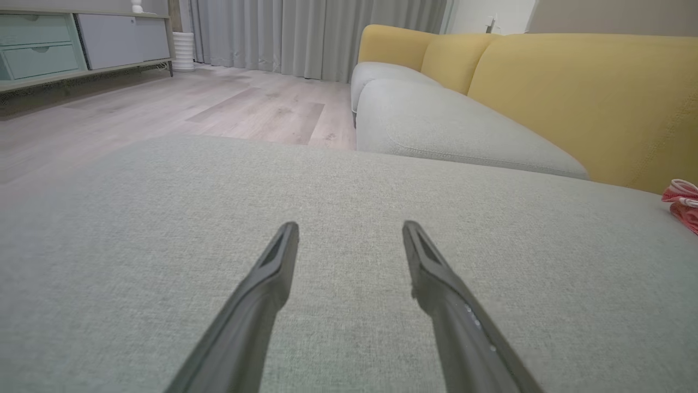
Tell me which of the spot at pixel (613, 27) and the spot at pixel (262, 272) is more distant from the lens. the spot at pixel (613, 27)
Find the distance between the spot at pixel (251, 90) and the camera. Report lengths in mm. 2356 millimeters
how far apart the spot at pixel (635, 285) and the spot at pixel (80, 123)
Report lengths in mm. 2004 millimeters
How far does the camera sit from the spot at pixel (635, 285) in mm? 222 millimeters
